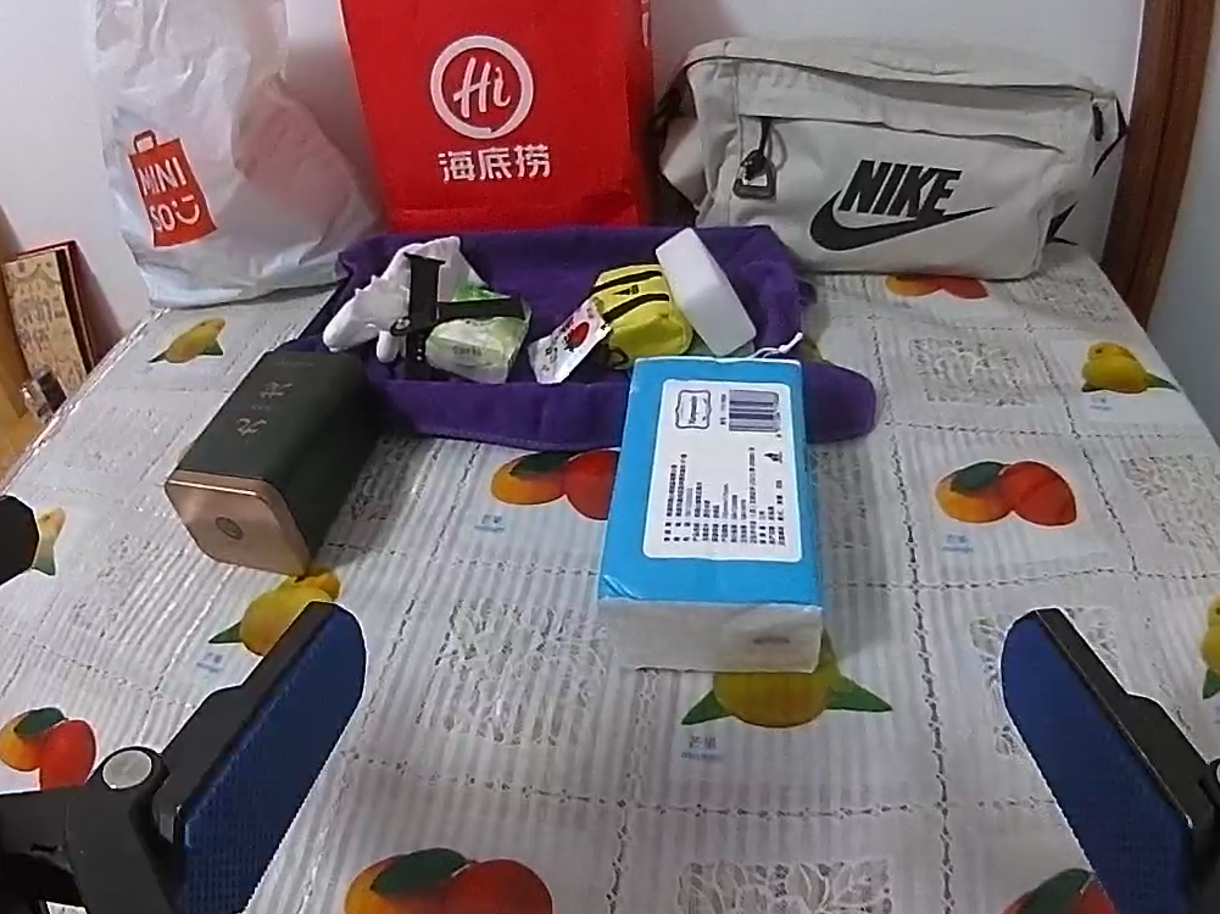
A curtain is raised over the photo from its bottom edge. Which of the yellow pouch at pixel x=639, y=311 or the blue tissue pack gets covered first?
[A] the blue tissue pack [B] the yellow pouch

[A]

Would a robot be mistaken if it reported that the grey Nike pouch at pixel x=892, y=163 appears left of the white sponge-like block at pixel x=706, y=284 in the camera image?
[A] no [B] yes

[B]

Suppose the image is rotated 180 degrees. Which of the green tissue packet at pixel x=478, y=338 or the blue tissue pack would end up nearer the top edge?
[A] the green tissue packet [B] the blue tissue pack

[B]

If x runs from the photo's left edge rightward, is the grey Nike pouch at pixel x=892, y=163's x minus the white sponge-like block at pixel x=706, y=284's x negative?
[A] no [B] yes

[A]

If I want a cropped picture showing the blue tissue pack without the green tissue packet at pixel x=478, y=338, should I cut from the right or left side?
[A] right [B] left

[B]

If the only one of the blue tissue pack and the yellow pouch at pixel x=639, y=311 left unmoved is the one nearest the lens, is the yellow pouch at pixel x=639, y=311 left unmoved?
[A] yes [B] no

[B]

